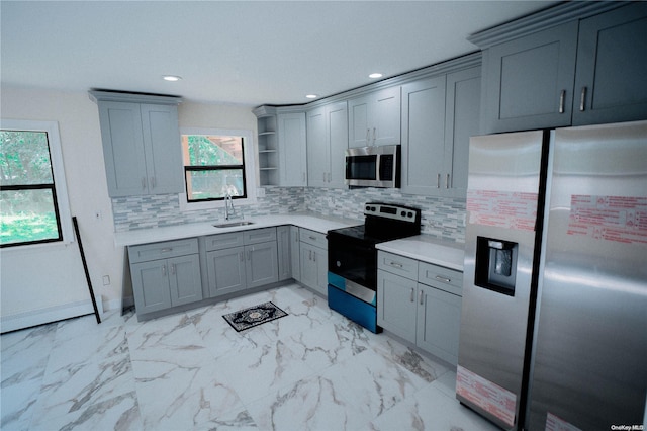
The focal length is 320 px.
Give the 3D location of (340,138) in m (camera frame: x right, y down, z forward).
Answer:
(0.19, -0.89, 3.69)

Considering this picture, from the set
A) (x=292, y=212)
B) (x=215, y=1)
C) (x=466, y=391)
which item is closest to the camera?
(x=215, y=1)

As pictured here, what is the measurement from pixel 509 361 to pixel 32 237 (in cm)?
445

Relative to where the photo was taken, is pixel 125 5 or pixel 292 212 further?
pixel 292 212

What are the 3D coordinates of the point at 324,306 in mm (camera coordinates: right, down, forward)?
(6, 1043, 3680)

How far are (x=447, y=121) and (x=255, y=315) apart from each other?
2.70 meters

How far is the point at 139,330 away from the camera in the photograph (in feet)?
10.6

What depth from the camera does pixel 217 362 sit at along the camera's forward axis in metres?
2.68

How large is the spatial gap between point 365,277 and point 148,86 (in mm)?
2851

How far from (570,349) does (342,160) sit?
2682 millimetres

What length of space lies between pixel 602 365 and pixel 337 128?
303cm

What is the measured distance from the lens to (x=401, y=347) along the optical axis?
2.85 metres

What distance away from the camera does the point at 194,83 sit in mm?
3100

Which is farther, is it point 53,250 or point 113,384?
point 53,250

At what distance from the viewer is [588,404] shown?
1565mm

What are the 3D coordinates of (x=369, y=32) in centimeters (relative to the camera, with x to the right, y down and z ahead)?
(29, -115, 200)

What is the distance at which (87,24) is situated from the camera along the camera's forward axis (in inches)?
70.7

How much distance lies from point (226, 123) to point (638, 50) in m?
3.93

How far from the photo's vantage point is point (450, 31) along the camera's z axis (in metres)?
2.01

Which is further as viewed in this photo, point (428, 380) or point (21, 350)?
point (21, 350)

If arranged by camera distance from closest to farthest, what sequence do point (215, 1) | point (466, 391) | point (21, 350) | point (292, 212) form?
1. point (215, 1)
2. point (466, 391)
3. point (21, 350)
4. point (292, 212)

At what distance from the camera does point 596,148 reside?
1443 mm

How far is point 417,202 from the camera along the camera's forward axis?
3.28m
